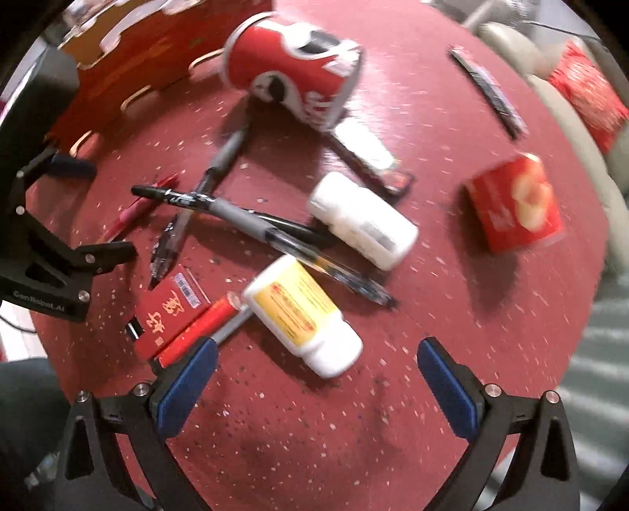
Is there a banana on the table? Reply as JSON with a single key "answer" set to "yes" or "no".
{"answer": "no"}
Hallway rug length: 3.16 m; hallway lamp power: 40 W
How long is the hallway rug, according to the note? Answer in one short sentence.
The hallway rug is 3.16 m long.
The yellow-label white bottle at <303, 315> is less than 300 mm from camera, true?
yes
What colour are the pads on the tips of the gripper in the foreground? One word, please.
Blue
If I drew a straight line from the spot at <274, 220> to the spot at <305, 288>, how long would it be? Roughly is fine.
50 mm
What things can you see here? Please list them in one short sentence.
I can see a red can, two white bottles, several pens, a few small red packages and black gripper parts on or around a round table.
